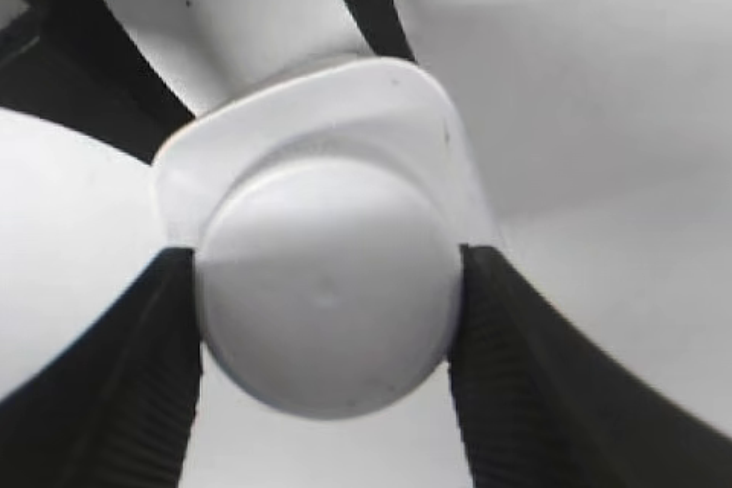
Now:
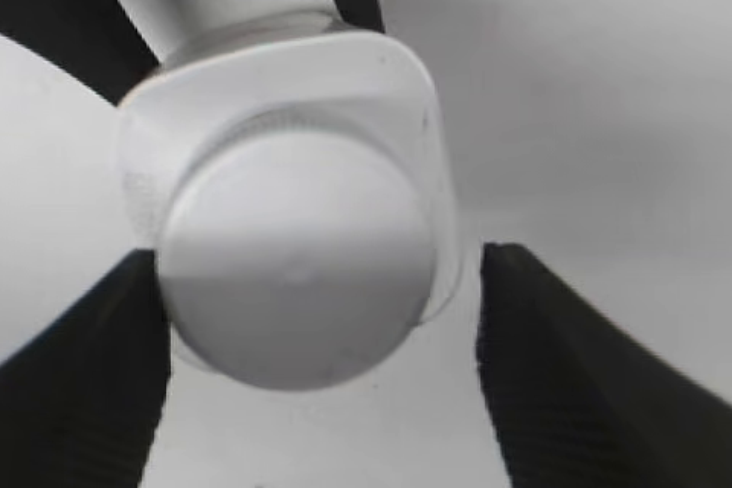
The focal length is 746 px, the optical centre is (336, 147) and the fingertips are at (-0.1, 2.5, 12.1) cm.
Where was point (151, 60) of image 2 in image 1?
[189, 119]
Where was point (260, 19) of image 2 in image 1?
[293, 66]
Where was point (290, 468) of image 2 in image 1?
out of view
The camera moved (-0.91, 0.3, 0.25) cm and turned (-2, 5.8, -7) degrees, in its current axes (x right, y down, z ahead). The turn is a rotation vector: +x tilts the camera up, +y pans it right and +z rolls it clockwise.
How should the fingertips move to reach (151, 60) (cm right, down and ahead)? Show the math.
Same point in image 1: (189, 119)
Lens distortion: small
With the camera's turn undone = (189, 119) rotated by (2, -5.8, 7) degrees = (115, 69)
Shift in x = 115 - 151 = -36 px
Pixels from centre = 115 - 336 = -221 px
Depth = (focal length * move right - pixels from centre * move ahead) / shift = (746 * (-0.91) - (-221) * 0.25) / (-36) = (-678.86 - (-55.25)) / (-36) = -623.61 / (-36) = 17.3 cm
Right of the camera = (x - centre x) * depth / focal length = (151 - 336) * 17.3 / 746 = -4.3 cm
Down from the camera = (y - centre y) * depth / focal length = (60 - 147) * 17.3 / 746 = -2.0 cm
Offset = (right, down, depth) - fingertips = (-4.3, -2.0, 17.3) - (-0.1, 2.5, 12.1) = (-4.2, -4.5, 5.2) cm
Between the fingers? no
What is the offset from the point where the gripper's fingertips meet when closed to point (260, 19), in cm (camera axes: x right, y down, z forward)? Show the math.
Same point in image 1: (293, 66)
Lens distortion: small
With the camera's turn undone = (293, 66) rotated by (2, -5.8, 7) degrees = (228, 29)
Shift in x = 228 - 260 = -32 px
Pixels from centre = 228 - 336 = -108 px
Depth = (focal length * move right - pixels from centre * move ahead) / shift = (746 * (-0.91) - (-108) * 0.25) / (-32) = (-678.86 - (-27)) / (-32) = -651.86 / (-32) = 20.4 cm
Right of the camera = (x - centre x) * depth / focal length = (260 - 336) * 20.4 / 746 = -2.1 cm
Down from the camera = (y - centre y) * depth / focal length = (19 - 147) * 20.4 / 746 = -3.5 cm
Offset = (right, down, depth) - fingertips = (-2.1, -3.5, 20.4) - (-0.1, 2.5, 12.1) = (-2.0, -6.0, 8.3) cm
Between the fingers? no
